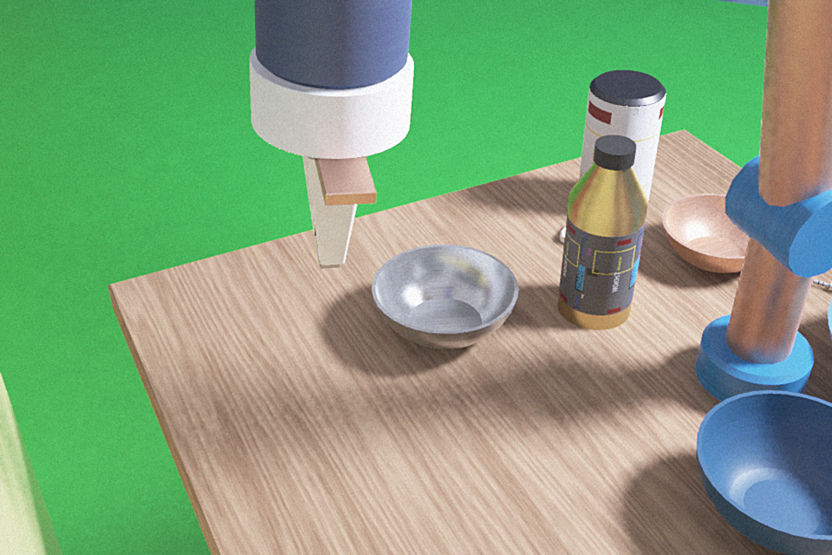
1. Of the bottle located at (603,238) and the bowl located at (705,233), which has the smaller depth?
the bottle
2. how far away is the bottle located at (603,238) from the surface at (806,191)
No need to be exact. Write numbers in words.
sixteen centimetres
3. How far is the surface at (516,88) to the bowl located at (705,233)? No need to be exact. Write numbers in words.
two hundred twenty-eight centimetres
